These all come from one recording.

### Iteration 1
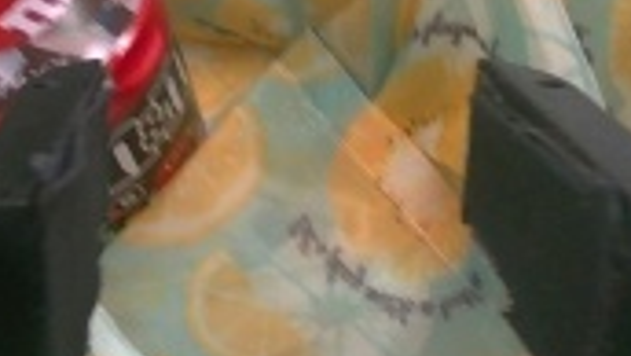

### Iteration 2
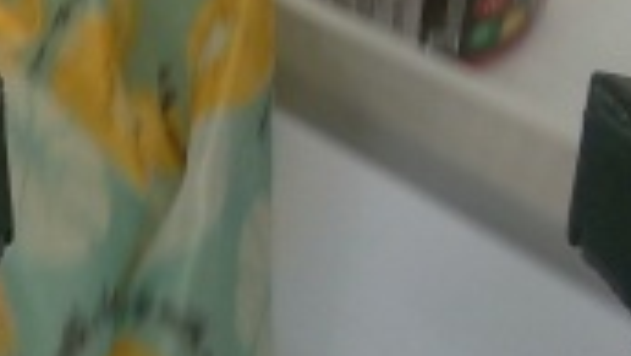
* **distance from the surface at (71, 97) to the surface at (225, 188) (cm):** 5.0
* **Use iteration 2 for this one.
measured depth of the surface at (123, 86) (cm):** 19.4
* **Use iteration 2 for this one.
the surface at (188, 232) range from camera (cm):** 15.9
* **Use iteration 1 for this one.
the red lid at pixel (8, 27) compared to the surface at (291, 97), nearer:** red lid at pixel (8, 27)
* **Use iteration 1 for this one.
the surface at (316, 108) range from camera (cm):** 21.3
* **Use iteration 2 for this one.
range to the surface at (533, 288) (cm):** 20.2
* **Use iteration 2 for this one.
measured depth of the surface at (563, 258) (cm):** 20.5
